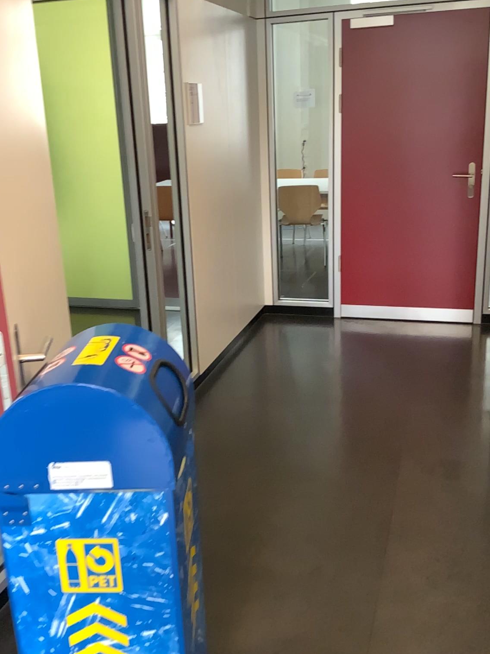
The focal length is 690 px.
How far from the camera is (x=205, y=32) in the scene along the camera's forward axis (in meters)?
3.99

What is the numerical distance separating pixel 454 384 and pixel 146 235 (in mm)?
1930

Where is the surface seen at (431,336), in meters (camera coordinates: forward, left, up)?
(4.75, -1.28, -0.06)

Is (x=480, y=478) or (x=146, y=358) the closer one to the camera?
(x=146, y=358)

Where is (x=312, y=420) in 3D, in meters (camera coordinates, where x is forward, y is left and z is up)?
(3.57, -0.34, -0.48)

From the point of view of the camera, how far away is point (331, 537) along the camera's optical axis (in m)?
2.61

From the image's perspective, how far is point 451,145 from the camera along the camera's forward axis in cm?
467

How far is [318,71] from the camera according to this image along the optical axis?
4.81 m

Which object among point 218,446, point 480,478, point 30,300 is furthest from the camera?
point 218,446

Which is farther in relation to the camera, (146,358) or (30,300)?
(30,300)

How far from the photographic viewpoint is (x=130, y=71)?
10.1 feet

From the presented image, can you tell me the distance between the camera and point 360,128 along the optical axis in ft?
15.7

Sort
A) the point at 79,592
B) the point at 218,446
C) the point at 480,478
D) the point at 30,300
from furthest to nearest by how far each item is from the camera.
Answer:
1. the point at 218,446
2. the point at 480,478
3. the point at 30,300
4. the point at 79,592

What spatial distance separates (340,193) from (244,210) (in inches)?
29.9

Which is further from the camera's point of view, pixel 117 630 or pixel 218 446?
pixel 218 446

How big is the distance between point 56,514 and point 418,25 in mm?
4153

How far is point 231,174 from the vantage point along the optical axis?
4.49 metres

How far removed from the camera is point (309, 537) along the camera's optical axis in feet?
8.59

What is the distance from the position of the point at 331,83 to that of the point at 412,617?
363 cm

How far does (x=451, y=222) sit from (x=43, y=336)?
3.64 meters

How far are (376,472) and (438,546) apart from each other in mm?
548

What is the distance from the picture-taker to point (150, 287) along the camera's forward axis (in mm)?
3355

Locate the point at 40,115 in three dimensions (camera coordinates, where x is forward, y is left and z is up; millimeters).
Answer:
(2026, 612, 630)
